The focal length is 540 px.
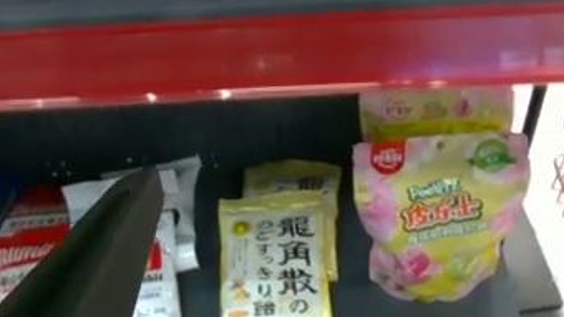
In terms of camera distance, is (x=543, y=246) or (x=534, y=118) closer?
(x=534, y=118)

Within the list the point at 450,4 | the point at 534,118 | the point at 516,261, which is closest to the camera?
the point at 450,4

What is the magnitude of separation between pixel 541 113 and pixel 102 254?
945mm

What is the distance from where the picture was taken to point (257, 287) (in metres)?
0.618

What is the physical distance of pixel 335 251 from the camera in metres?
0.664

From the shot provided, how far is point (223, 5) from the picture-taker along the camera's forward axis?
0.933ft

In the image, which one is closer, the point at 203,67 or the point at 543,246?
the point at 203,67

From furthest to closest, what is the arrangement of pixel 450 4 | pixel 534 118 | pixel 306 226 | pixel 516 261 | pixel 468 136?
pixel 516 261
pixel 534 118
pixel 306 226
pixel 468 136
pixel 450 4

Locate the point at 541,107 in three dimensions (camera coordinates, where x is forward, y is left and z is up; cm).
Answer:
(89.6, -43.7, 8.6)

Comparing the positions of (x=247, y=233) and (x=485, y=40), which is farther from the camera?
(x=247, y=233)

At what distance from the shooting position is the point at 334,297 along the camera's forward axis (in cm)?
62.2

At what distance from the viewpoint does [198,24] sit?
0.935ft

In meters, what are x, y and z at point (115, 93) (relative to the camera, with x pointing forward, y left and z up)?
(0.299, 0.087, 0.033)

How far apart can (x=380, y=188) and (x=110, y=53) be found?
12.28 inches

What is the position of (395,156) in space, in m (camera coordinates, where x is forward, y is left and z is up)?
(0.529, -0.111, 0.001)

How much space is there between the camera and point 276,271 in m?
0.629

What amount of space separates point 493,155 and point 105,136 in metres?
0.506

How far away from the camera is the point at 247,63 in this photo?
0.288 meters

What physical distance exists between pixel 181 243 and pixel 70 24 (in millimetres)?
413

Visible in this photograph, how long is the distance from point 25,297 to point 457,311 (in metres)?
0.585

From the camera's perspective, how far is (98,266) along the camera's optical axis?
0.275 feet

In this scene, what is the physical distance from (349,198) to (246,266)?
0.171 meters

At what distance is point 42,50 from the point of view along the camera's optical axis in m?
0.297
